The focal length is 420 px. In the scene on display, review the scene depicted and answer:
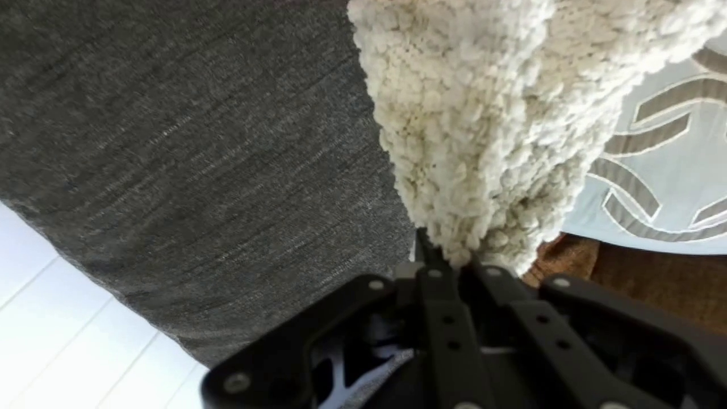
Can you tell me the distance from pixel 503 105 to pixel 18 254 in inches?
40.41

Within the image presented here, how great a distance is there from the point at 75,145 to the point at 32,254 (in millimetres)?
717

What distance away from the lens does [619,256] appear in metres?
0.447

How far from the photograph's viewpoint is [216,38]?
0.297m

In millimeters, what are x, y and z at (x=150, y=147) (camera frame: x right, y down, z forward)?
(-165, -45, 323)

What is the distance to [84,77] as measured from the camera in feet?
0.973

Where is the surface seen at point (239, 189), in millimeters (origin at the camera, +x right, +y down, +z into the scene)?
(-105, -14, 348)

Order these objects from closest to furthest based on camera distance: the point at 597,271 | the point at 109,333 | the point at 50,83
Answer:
the point at 50,83
the point at 597,271
the point at 109,333

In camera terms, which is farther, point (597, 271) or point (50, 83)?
point (597, 271)

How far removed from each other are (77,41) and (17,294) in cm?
79.1

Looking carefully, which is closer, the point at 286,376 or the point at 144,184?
the point at 286,376

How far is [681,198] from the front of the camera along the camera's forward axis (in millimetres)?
337

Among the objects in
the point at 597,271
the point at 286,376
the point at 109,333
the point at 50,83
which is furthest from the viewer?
the point at 109,333

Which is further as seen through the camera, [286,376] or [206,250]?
[206,250]

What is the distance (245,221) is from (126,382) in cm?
83.1

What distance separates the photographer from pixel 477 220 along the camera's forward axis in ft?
0.458

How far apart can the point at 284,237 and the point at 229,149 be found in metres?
0.092

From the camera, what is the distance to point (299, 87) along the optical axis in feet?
1.046

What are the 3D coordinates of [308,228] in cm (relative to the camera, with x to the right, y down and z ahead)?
(-5.0, 2.0, 37.3)

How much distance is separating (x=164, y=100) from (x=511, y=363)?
304 millimetres

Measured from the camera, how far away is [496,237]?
0.504 ft

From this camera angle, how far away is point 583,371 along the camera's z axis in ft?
0.256

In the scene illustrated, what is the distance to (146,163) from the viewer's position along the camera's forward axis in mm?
328
